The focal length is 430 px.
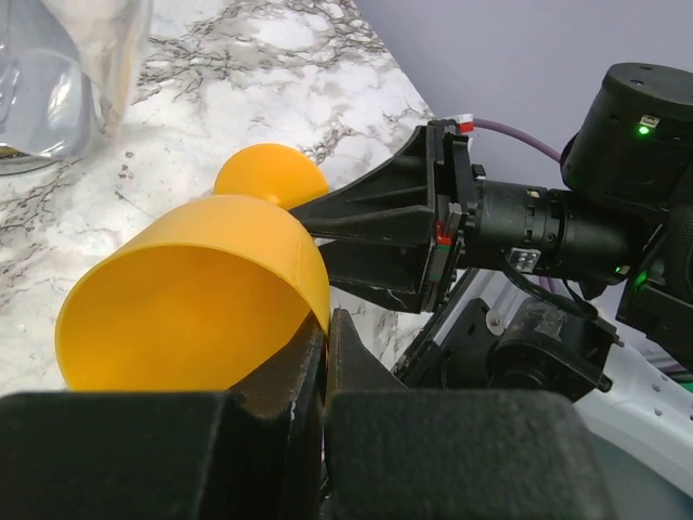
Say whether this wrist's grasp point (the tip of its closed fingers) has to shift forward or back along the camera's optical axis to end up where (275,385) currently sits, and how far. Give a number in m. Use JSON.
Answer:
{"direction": "back", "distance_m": 0.066}

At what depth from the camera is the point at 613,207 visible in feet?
0.760

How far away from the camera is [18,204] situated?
0.268m

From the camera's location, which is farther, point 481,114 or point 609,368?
point 481,114

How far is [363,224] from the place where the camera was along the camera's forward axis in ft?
0.736

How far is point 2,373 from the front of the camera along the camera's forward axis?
0.780 ft

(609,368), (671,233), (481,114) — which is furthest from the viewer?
(481,114)

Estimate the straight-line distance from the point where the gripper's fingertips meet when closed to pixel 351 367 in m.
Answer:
0.057

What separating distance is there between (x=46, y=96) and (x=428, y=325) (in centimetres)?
36.3

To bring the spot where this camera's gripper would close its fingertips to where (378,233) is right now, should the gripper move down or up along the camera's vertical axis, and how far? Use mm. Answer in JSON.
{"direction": "up", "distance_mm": 36}

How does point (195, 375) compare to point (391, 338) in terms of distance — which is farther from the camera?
point (391, 338)

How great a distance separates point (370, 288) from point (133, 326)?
0.141 m

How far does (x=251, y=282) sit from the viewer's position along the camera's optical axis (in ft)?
0.550

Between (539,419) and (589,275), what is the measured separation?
0.851 feet

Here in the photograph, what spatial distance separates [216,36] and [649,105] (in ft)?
1.195

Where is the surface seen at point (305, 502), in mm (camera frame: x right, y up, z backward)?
(-8, -41, -73)

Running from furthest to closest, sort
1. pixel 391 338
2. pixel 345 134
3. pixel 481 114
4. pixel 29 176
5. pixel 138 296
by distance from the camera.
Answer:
pixel 481 114 → pixel 345 134 → pixel 391 338 → pixel 29 176 → pixel 138 296

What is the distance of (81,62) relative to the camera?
304mm

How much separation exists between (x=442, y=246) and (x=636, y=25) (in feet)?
1.308

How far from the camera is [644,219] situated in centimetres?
24.1

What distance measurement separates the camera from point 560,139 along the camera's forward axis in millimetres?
536

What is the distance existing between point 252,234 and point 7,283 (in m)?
0.220

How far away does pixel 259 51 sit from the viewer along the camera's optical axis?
1.389 ft

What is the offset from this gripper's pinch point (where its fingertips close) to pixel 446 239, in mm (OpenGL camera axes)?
(58, 32, -77)

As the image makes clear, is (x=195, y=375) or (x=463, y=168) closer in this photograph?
(x=195, y=375)

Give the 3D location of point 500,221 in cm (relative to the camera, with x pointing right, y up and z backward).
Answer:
(8.6, 2.5, -24.3)

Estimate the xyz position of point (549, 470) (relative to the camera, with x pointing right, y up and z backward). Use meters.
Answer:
(0.014, -0.014, -0.030)
